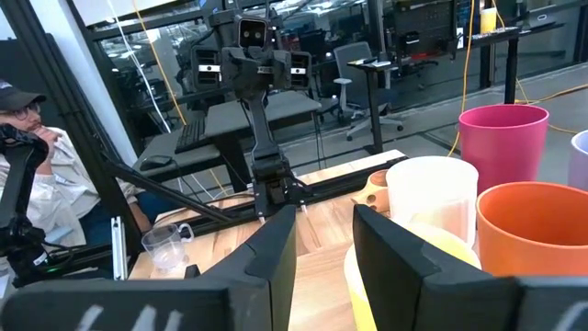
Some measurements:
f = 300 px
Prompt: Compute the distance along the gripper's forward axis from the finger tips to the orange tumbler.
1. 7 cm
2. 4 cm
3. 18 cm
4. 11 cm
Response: 4.

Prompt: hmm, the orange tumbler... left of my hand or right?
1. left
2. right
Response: 2.

